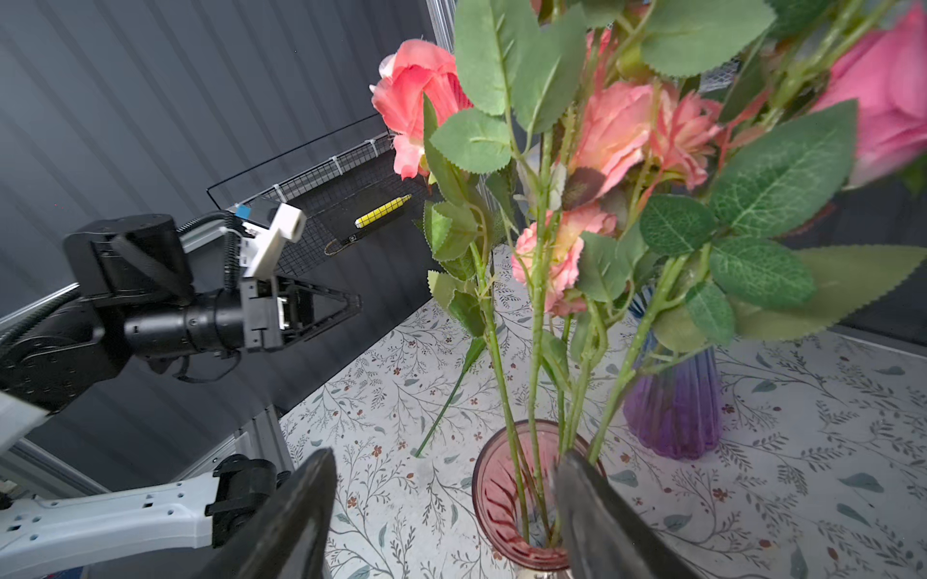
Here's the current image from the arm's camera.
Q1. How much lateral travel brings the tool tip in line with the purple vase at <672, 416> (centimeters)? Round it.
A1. 26 centimeters right

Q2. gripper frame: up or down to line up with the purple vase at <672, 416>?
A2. down

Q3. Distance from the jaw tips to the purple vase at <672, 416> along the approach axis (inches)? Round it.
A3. about 8 inches

